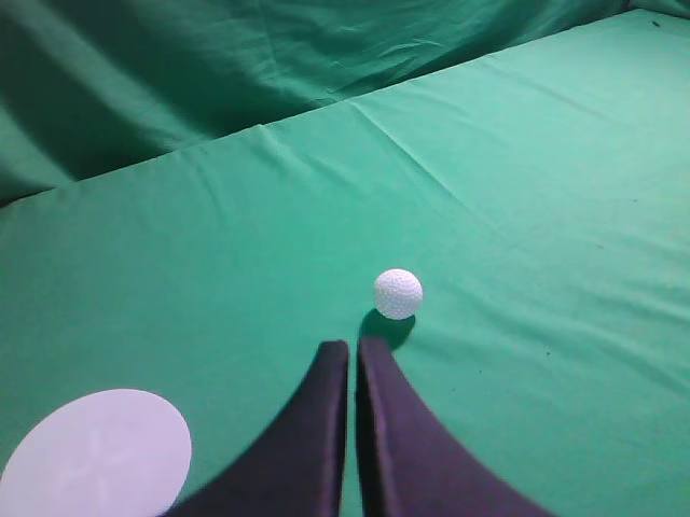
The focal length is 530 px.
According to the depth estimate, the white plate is 0.362 m from the camera.
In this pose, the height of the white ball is 0.039 m.
